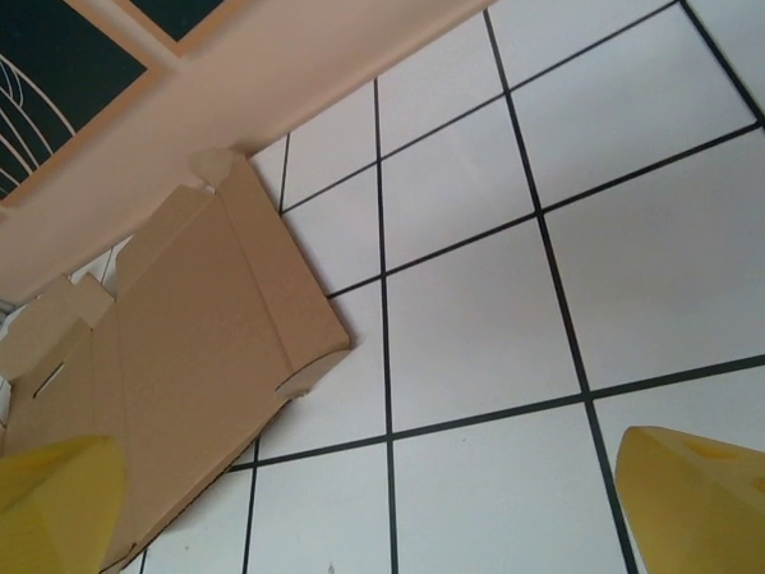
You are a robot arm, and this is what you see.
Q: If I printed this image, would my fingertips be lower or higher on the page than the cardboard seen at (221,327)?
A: Lower.
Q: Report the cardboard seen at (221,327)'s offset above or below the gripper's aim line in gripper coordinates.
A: 14.5 cm down.
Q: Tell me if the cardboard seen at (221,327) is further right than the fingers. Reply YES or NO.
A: NO.
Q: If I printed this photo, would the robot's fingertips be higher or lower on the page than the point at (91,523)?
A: Higher.
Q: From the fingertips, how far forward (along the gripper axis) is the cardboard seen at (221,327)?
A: 27.0 cm.
